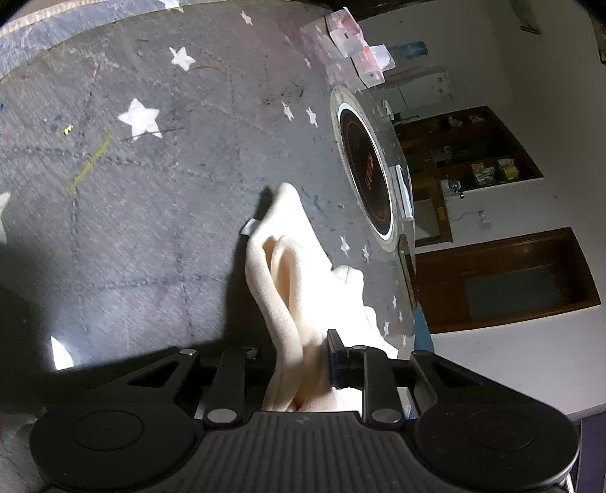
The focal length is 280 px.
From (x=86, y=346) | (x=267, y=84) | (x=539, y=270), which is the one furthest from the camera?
(x=539, y=270)

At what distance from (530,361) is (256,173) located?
220.2 cm

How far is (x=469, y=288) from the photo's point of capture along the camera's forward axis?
7.238ft

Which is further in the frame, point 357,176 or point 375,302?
point 357,176

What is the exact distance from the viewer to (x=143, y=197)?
112mm

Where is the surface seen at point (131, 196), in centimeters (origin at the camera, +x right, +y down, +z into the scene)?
(-7.8, -3.2, 10.6)

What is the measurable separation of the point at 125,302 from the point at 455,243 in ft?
9.18

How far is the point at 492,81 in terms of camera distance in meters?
3.11

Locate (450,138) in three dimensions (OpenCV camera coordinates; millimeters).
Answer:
(2264, -1980, 3599)

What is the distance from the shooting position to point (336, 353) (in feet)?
0.36

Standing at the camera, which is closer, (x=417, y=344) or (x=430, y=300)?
(x=417, y=344)

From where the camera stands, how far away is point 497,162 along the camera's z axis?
281.8 centimetres

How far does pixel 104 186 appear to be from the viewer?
3.72 inches

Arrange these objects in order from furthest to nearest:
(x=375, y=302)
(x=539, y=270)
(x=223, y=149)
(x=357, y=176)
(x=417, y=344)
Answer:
1. (x=539, y=270)
2. (x=417, y=344)
3. (x=357, y=176)
4. (x=375, y=302)
5. (x=223, y=149)

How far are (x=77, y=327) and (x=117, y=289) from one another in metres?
0.03

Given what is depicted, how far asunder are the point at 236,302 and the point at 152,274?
0.06 meters

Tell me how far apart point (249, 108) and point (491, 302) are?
8.110ft

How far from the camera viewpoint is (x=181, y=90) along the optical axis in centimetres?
13.5

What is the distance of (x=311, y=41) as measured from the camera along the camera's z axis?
14.34 inches

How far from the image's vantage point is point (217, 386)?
0.07 meters

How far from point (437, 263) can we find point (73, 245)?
2.74 metres

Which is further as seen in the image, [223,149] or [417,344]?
[417,344]

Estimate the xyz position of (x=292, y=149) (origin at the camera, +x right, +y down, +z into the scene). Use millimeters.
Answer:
(-11, -106, 240)
